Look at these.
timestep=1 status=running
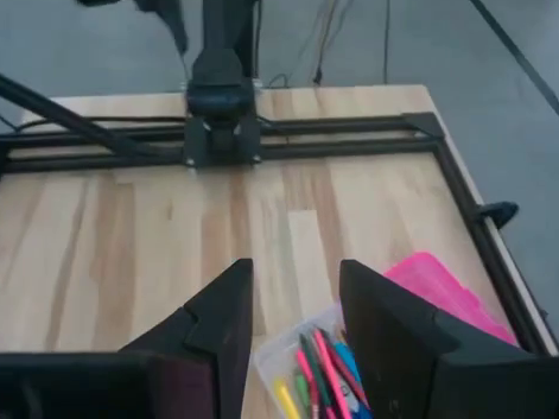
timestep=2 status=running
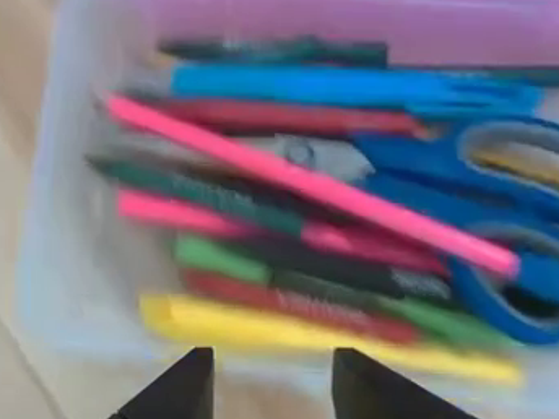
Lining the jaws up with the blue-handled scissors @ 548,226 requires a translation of 9.4 cm to the right and 1.2 cm up.
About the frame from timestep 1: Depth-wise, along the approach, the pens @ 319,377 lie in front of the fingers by 24.9 cm.
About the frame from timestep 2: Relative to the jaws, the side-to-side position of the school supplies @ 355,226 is 3.4 cm to the right.
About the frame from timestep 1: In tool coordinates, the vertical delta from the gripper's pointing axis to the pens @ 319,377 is 28.1 cm down.
